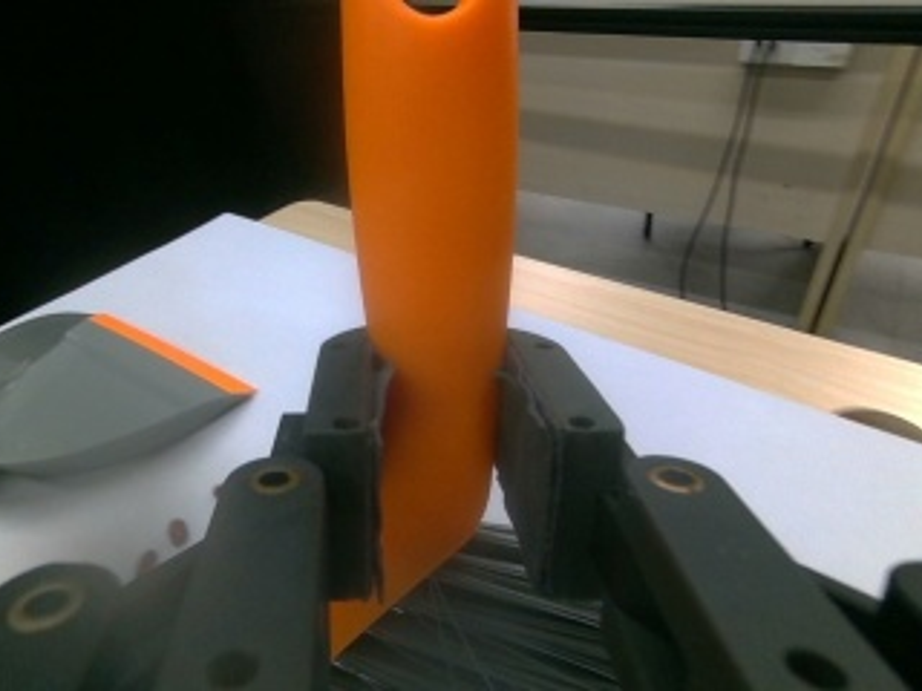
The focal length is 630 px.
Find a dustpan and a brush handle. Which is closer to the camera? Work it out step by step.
Dustpan: at (79, 390), depth: about 41.1 cm
Brush handle: at (433, 217), depth: about 8.5 cm
Compare the depths: 8.5 < 41.1
Closer: brush handle
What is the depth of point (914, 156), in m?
1.096
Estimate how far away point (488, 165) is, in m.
0.084
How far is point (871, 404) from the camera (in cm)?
36.1
